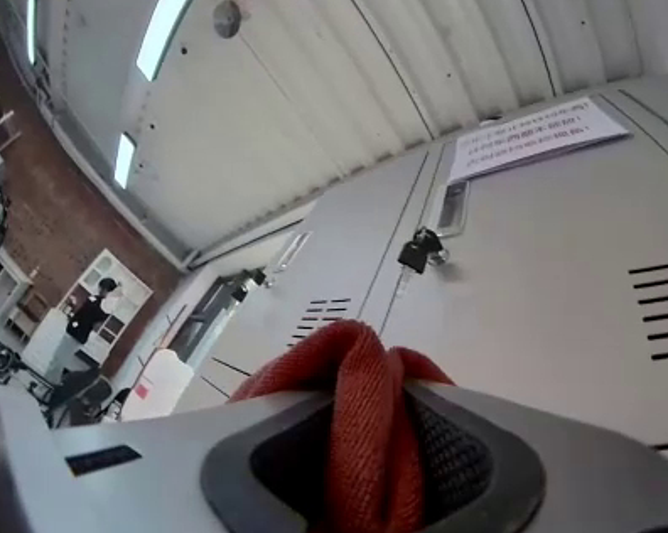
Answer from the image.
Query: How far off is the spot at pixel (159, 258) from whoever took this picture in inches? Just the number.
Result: 157.8
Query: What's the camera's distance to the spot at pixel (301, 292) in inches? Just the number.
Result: 13.3
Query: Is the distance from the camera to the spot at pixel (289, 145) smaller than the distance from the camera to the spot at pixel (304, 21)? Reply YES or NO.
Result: NO
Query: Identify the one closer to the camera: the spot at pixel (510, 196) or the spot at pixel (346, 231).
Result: spot at pixel (510, 196)
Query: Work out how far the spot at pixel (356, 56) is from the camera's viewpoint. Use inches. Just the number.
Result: 46.6
